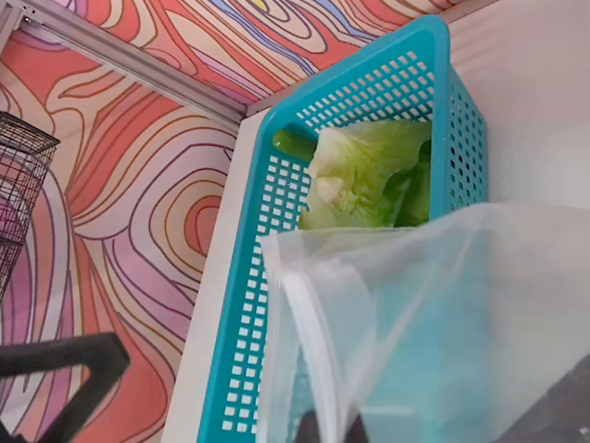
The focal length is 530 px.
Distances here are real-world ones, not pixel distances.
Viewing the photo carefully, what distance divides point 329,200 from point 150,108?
20.01 inches

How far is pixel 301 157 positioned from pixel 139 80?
40.4 centimetres

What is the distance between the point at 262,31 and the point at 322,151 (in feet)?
0.917

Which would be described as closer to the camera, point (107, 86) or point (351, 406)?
point (351, 406)

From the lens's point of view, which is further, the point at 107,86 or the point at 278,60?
the point at 107,86

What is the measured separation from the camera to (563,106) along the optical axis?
403 mm

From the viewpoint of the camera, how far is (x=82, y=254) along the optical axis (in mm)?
798

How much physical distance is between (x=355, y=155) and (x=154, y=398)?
21.39 inches

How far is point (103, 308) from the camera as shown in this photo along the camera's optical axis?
31.88 inches

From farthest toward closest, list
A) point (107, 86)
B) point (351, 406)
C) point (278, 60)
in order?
1. point (107, 86)
2. point (278, 60)
3. point (351, 406)

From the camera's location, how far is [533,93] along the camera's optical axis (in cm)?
43.0

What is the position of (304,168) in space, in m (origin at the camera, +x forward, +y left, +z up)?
(0.589, -0.011, 0.057)

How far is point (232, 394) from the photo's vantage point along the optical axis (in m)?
0.501

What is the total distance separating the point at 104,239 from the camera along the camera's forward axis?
2.672 ft

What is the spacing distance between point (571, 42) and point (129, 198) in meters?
0.654

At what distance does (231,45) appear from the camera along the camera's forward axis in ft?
2.510

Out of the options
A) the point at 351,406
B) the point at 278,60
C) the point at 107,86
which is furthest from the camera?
the point at 107,86

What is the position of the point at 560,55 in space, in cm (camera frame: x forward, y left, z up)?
(41.8, -22.5, 13.1)

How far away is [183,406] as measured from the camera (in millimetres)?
760

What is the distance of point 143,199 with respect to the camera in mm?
852

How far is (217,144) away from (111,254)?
0.244 metres

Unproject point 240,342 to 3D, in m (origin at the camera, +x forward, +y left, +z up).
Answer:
(0.518, 0.049, -0.102)
